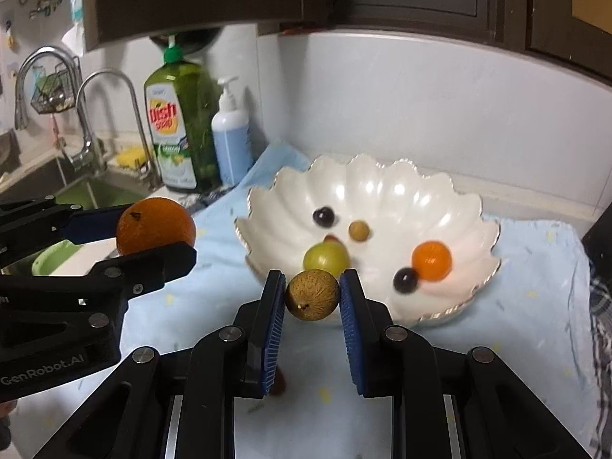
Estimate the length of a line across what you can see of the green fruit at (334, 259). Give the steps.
True span ≈ 4.3 cm
Endpoints: (306, 252), (350, 263)
Apparent span = √((350 − 306)² + (263 − 252)²) = 45 px
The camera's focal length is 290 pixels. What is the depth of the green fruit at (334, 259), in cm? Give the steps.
Distance = focal length × true span / apparent span = 290 × 4.3 / 45 = 27.7 cm
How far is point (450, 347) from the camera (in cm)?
22.5
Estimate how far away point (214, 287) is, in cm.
29.8
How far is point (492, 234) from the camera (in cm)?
26.7
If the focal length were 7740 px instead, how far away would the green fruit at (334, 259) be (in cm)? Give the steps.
Distance = focal length × true span / apparent span = 7740 × 4.3 / 45 = 739.6 cm
